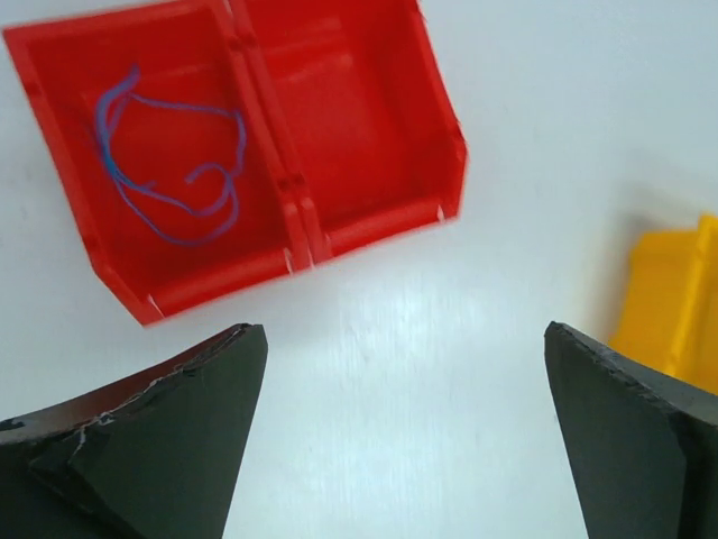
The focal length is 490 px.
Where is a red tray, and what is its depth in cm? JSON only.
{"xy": [320, 66], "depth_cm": 38.0}
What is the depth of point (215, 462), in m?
0.112
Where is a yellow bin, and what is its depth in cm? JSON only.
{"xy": [714, 289], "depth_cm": 47.7}
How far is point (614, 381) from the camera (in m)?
0.099
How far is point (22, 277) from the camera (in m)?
0.328
